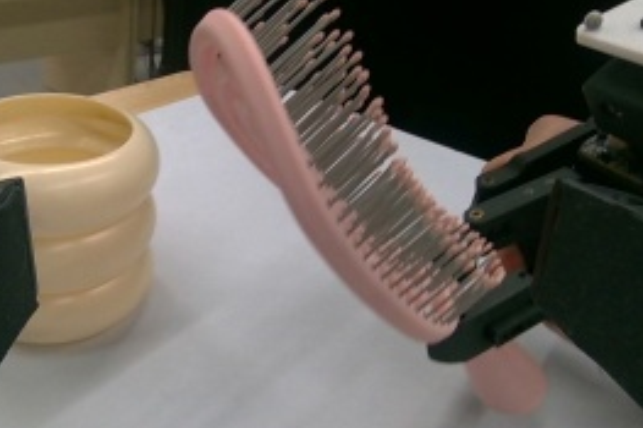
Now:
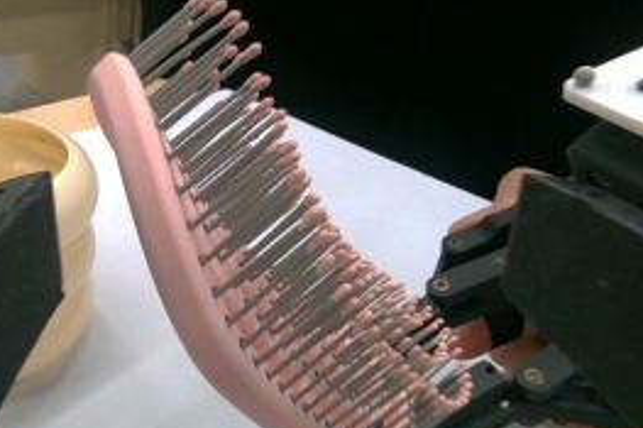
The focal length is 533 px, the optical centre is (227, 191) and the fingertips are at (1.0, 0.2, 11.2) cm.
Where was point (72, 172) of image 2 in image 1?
[138, 143]
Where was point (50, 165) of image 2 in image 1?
[109, 141]
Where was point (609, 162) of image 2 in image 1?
[620, 93]
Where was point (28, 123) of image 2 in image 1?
[93, 102]
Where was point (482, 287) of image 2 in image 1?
[514, 214]
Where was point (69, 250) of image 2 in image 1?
[123, 223]
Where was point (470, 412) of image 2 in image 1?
[506, 310]
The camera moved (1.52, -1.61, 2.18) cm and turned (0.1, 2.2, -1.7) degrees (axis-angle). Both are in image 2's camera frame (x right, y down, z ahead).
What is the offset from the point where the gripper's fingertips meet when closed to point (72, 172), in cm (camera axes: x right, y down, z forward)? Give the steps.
Match in image 1: (138, 143)
Lens distortion: small
With the camera's turn undone = (138, 143) rotated by (-0.1, -2.2, 1.7) degrees = (118, 141)
Shift in x = 118 - 72 = 46 px
Pixels from centre = 118 - 227 = -109 px
Depth = (focal length * move right - pixels from centre * move ahead) / shift = (533 * 1.52 - (-109) * 2.18) / 46 = (810.16 - (-237.62)) / 46 = 1047.78 / 46 = 22.8 cm
Right of the camera = (x - centre x) * depth / focal length = (72 - 227) * 22.8 / 533 = -6.6 cm
Down from the camera = (y - centre y) * depth / focal length = (172 - 191) * 22.8 / 533 = -0.8 cm
From the fingertips = (right, down, depth) - fingertips = (-6.6, -0.8, 22.8) - (1.0, 0.2, 11.2) = (-7.6, -1.0, 11.6) cm
Between the fingers? no
